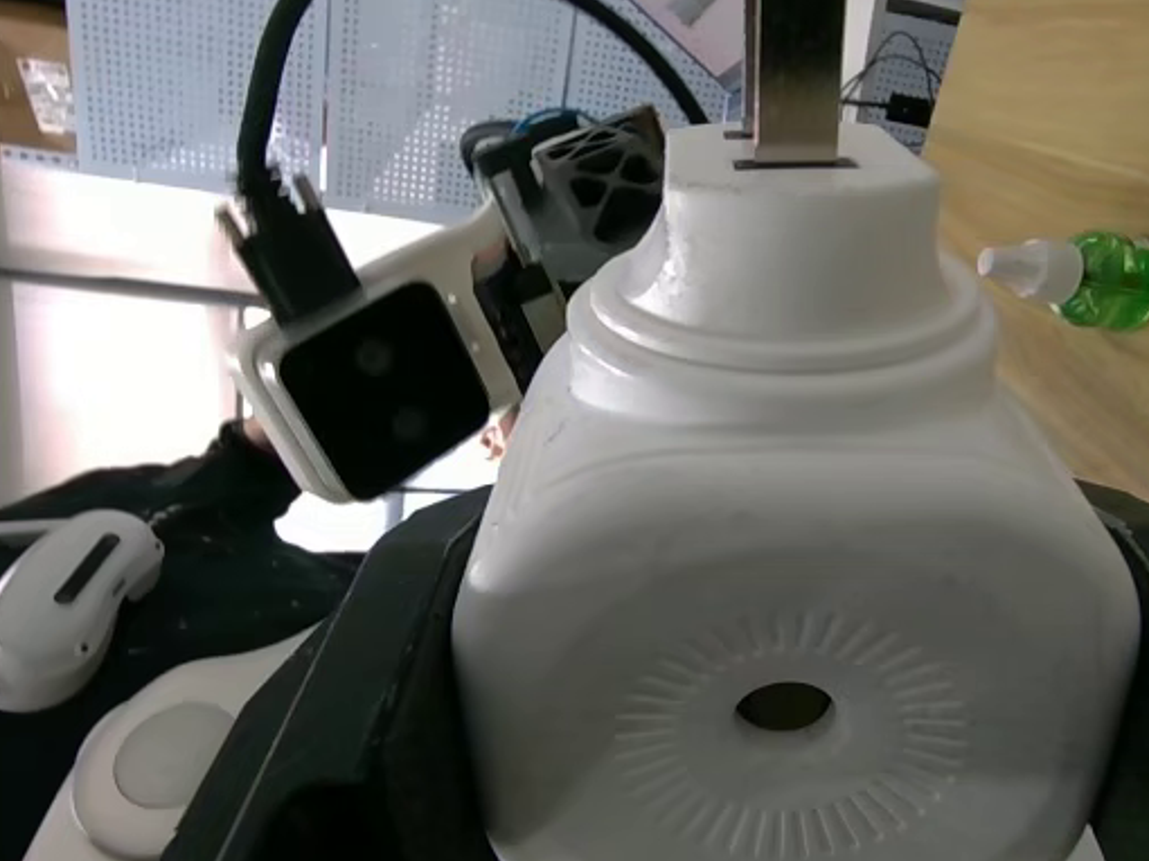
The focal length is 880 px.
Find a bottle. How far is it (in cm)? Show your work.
Pixel: (1100, 278)
Opposite edges: (1066, 319), (1076, 236)
Size in the image = sqrt((1076 - 1066)^2 + (319 - 236)^2) = 84 px
True size ≈ 4.0 cm
Distance from the camera = focal length * true size / size in the image = 880 * 4.0 / 84 = 41.9 cm
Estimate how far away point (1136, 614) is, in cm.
7.2
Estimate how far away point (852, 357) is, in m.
0.067
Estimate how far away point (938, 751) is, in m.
0.075
